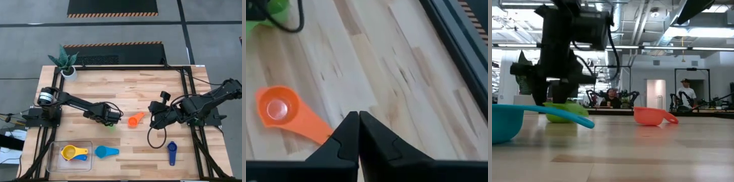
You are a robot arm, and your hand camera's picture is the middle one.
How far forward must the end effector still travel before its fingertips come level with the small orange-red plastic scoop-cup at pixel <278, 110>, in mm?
182 millimeters.

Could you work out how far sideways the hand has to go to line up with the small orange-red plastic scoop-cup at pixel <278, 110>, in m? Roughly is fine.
Left: 0.10 meters.

